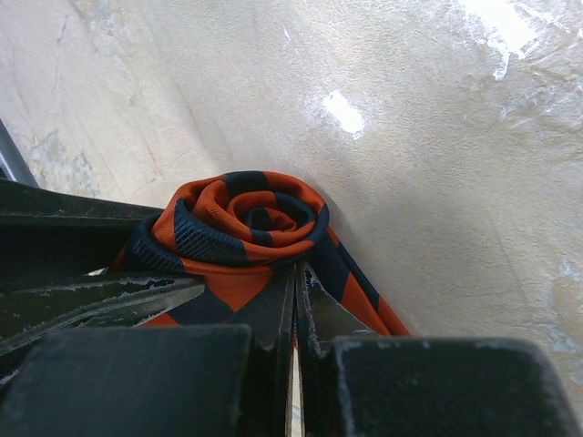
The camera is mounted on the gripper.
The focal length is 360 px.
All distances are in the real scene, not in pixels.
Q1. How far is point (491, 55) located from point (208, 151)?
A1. 5.2 in

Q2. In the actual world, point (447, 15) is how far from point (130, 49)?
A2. 6.9 in

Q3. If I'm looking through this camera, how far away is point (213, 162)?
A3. 7.3 in

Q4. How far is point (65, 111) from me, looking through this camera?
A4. 10.3 in

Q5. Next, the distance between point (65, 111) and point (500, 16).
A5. 11.1 in

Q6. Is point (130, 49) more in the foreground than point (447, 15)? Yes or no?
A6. No

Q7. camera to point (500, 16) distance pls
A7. 4.2 in

